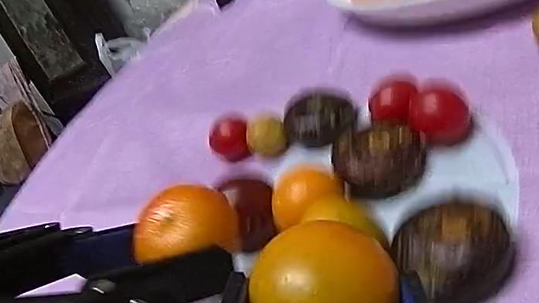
the red tomato at 439,111 grasp width: 30 millimetres
